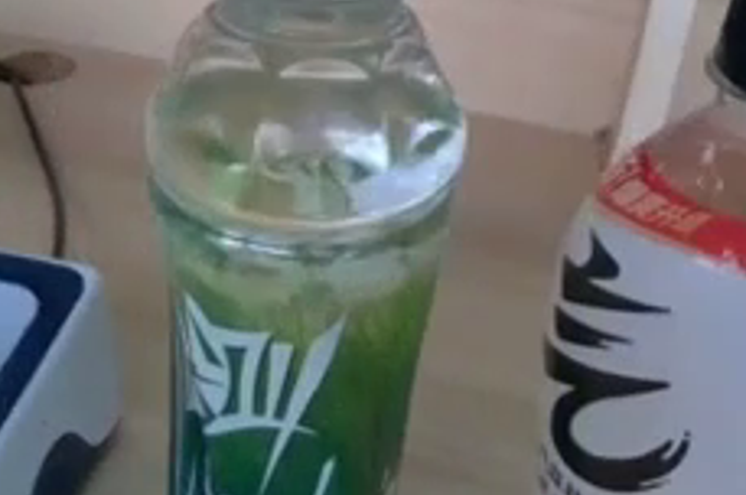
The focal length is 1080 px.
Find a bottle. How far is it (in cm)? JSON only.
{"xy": [304, 138], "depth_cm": 19.7}
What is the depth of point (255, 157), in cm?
19.9
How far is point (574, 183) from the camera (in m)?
0.52
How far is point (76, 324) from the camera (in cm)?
33.4
